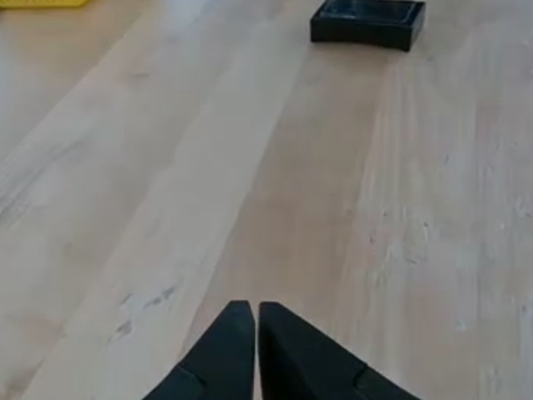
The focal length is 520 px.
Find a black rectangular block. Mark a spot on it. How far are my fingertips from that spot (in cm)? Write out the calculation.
Where the fingertips would meet: at (251, 319), depth ≈ 11.0 cm
Black rectangular block: at (368, 21), depth ≈ 30.1 cm
Ahead = object depth - fingertip depth = 30.1 - 11.0 = 19.1 cm
Right of the fingertips ≈ 8.7 cm
Down from the fingertips ≈ -14.2 cm
Straight-line distance = √(ahead² + right² + down²) = √(19.1² + 8.7² + (-14.2)²) = 25.3 cm
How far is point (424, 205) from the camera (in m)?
0.209
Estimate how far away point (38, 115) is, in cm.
31.1
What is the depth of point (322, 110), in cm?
26.8
